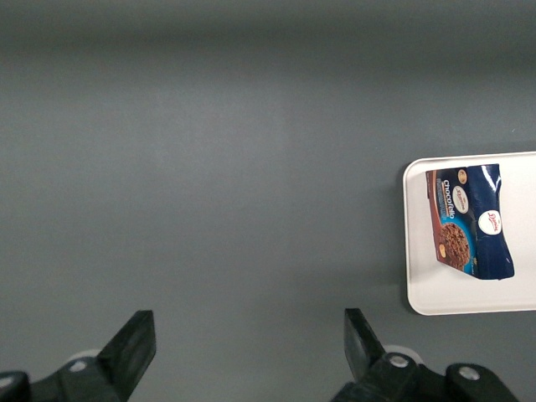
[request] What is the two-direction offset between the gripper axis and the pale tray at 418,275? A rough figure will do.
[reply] Shift 24 cm to the right and 11 cm down.
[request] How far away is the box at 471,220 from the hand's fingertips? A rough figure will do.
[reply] My estimate: 29 cm.
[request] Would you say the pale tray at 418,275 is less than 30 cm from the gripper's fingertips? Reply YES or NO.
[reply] NO.
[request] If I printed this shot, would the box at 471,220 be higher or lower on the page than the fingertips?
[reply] The box at 471,220 is higher in the shot.
